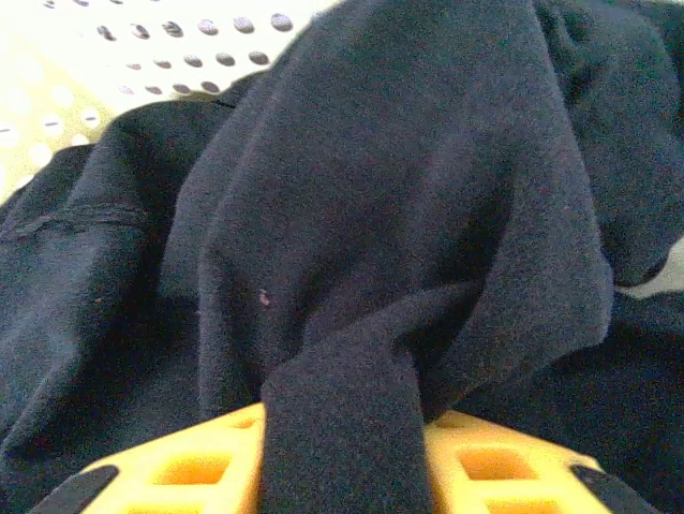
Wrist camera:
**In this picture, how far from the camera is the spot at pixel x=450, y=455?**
6.6 centimeters, roughly.

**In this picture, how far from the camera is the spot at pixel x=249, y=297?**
10.3 centimeters, roughly.

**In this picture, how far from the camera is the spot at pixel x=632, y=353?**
12.6 centimeters, roughly.

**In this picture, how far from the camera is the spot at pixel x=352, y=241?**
9.6 centimeters, roughly.

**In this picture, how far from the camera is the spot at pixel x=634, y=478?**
11.4 centimeters, roughly.

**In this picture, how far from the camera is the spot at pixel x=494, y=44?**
8.2 centimeters, roughly.

